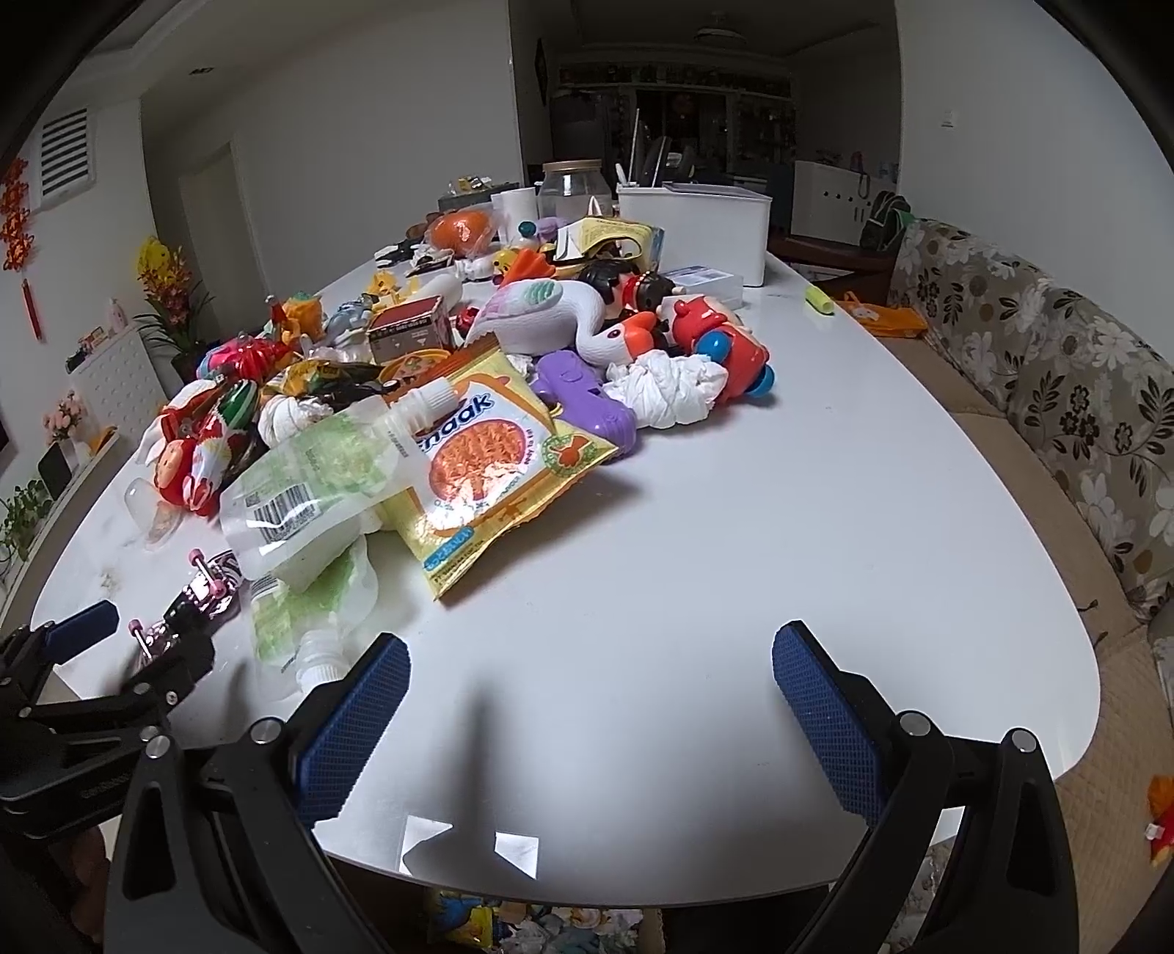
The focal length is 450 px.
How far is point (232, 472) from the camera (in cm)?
20.8
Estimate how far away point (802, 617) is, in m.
0.149
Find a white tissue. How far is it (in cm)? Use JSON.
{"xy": [666, 392], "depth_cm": 20.7}
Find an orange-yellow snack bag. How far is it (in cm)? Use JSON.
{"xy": [503, 459], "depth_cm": 17.0}
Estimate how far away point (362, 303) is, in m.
0.376
